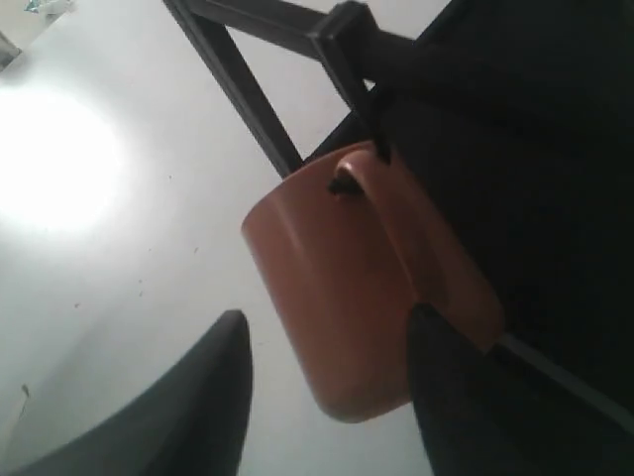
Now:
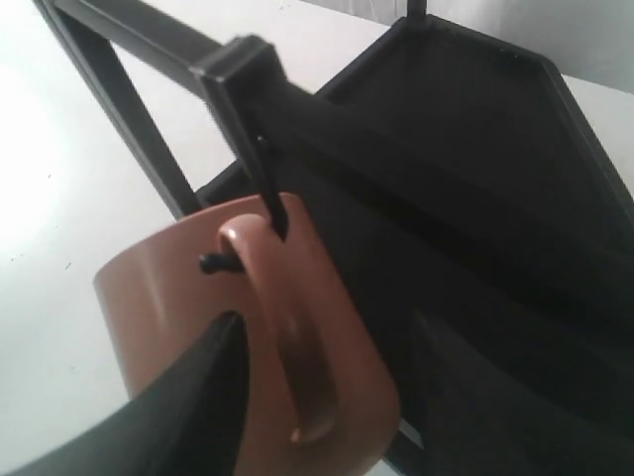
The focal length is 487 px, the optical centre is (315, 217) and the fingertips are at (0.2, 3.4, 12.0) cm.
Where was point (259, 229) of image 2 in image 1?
[368, 158]
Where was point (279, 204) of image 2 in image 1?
[384, 137]
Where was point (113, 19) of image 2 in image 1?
[238, 10]
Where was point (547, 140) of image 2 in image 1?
out of view
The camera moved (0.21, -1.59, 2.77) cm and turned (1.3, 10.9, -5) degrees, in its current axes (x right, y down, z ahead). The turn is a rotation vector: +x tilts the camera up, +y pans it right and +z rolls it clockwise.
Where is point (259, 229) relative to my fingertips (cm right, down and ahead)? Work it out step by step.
Match in image 1: (368, 158)
Lens distortion: small
Corrected for the turn = (368, 158) rotated by (-1.3, -10.9, 5) degrees = (280, 170)
Disparity in y = 170 - 229 = -59 px
Pixels from centre = 170 - 217 = -47 px
Depth = (focal length * move down - pixels from centre * move ahead) / disparity = (487 * (-1.59) - (-47) * 2.77) / (-59) = (-774.33 - (-130.19)) / (-59) = -644.14 / (-59) = 10.9 cm
Right of the camera = (x - centre x) * depth / focal length = (259 - 315) * 10.9 / 487 = -1.3 cm
Down from the camera = (y - centre y) * depth / focal length = (229 - 217) * 10.9 / 487 = 0.3 cm
From the fingertips = (right, down, depth) - fingertips = (-1.3, 0.3, 10.9) - (0.2, 3.4, 12.0) = (-1.5, -3.1, -1.1) cm
Would closing now pinch that exact spot? no
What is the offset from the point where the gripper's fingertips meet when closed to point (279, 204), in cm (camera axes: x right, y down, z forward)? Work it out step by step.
Match in image 1: (384, 137)
Lens distortion: small
Corrected for the turn = (384, 137) rotated by (-1.3, -10.9, 5) degrees = (297, 151)
Disparity in y = 151 - 204 = -53 px
Pixels from centre = 151 - 217 = -66 px
Depth = (focal length * move down - pixels from centre * move ahead) / disparity = (487 * (-1.59) - (-66) * 2.77) / (-53) = (-774.33 - (-182.82)) / (-53) = -591.51 / (-53) = 11.2 cm
Right of the camera = (x - centre x) * depth / focal length = (279 - 315) * 11.2 / 487 = -0.8 cm
Down from the camera = (y - centre y) * depth / focal length = (204 - 217) * 11.2 / 487 = -0.3 cm
From the fingertips = (right, down, depth) - fingertips = (-0.8, -0.3, 11.2) - (0.2, 3.4, 12.0) = (-1.0, -3.7, -0.8) cm
Would closing now pinch that exact spot? no
